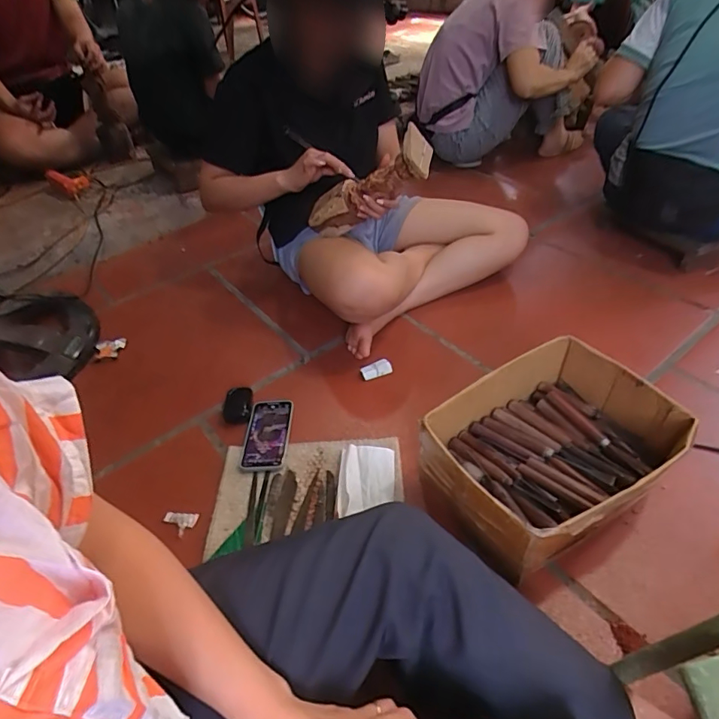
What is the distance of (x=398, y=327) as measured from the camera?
41.22 inches

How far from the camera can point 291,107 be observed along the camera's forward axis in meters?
0.968

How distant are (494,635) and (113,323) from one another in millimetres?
1027

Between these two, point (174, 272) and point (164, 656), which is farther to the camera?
point (174, 272)

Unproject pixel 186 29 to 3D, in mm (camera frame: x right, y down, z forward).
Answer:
(-397, -756, 1066)

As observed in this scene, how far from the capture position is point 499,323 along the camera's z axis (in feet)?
3.396

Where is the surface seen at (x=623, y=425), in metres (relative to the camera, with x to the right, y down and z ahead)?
(0.420, 0.104, 0.738)

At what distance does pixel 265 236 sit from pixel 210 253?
0.743 feet

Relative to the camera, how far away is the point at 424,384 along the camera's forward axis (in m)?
0.914

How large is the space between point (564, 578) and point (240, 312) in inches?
33.31

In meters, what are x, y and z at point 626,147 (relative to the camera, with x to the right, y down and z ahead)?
(0.626, -0.497, 1.088)

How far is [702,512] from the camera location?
2.255 ft

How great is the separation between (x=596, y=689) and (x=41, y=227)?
1505mm

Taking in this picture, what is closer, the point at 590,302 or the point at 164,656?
the point at 164,656

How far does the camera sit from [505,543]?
23.38 inches

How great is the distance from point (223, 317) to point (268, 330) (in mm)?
130

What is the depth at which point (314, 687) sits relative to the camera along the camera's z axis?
40.8cm

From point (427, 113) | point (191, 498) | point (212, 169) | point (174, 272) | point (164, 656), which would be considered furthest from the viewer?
point (427, 113)

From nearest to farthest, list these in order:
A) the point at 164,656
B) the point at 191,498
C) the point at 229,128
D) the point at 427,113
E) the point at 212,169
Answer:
the point at 164,656 → the point at 191,498 → the point at 212,169 → the point at 229,128 → the point at 427,113

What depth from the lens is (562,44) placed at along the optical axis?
4.496 ft

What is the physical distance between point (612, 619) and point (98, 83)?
6.081ft

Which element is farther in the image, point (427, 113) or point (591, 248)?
point (427, 113)

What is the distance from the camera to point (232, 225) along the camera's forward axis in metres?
1.403
